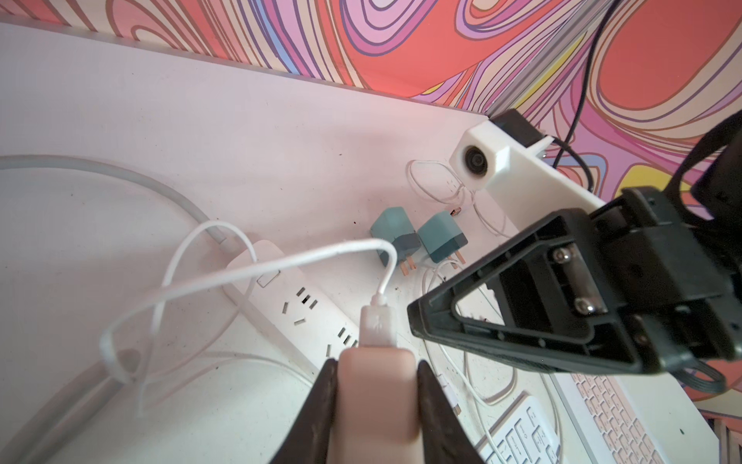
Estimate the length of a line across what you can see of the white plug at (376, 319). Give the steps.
Actual size ≈ 1.3 cm
Edge pixels: (360, 319), (395, 320)
Size in pixels = √((395 - 360)² + (320 - 319)²) = 35 px
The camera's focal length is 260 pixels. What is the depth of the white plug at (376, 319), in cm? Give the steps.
Distance = focal length · actual size / size in pixels = 260 · 1.3 / 35 = 9.7 cm
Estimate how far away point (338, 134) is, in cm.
33.9
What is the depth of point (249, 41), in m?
0.33
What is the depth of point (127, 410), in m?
0.14
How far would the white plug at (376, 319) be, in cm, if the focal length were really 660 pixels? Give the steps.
Distance = focal length · actual size / size in pixels = 660 · 1.3 / 35 = 24.5 cm
